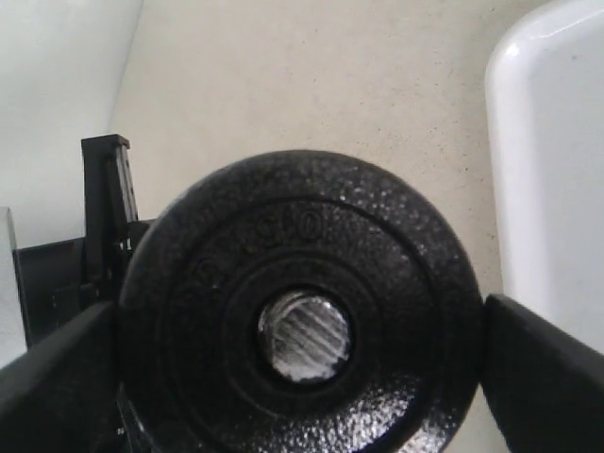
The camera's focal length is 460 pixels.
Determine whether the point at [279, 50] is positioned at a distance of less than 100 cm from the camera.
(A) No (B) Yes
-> (B)
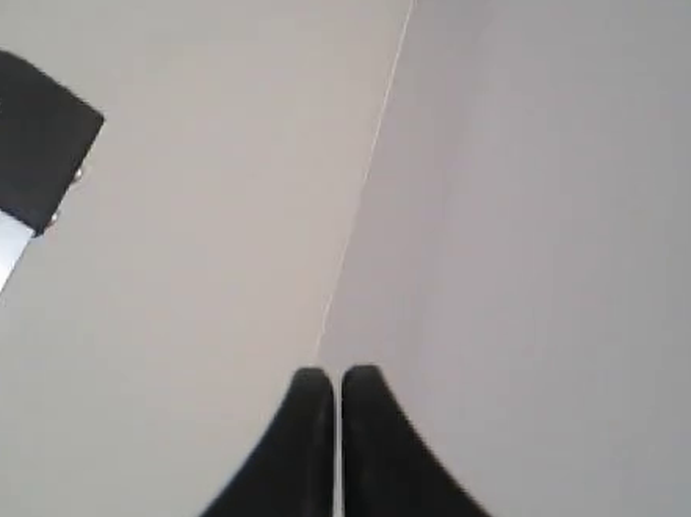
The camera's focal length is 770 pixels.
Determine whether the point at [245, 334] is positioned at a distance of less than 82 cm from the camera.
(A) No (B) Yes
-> (A)
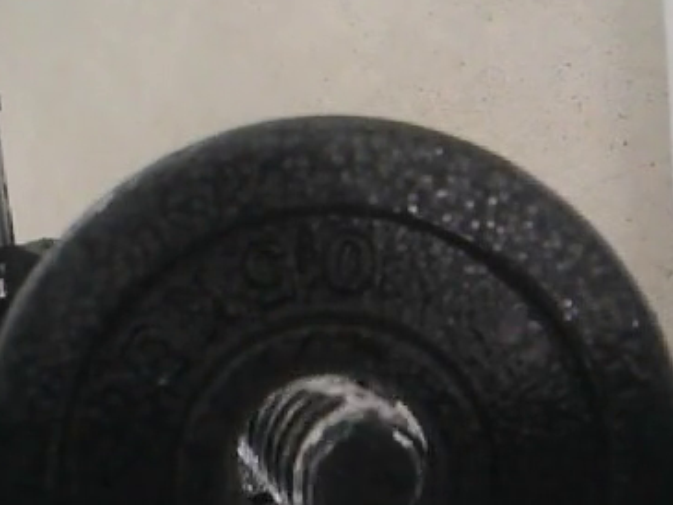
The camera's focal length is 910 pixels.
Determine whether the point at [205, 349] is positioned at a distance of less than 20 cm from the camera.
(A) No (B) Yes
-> (B)
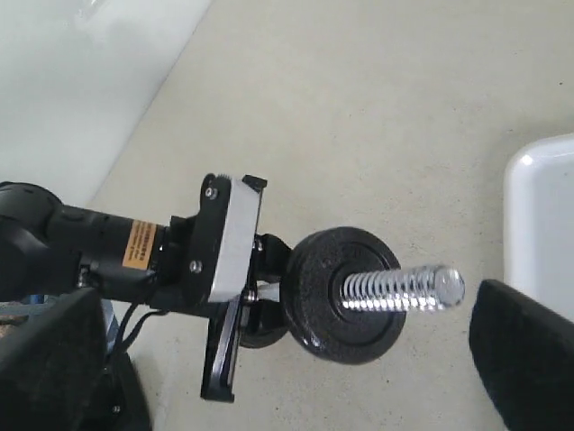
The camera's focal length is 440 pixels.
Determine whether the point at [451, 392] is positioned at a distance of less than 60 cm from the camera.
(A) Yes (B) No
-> (A)
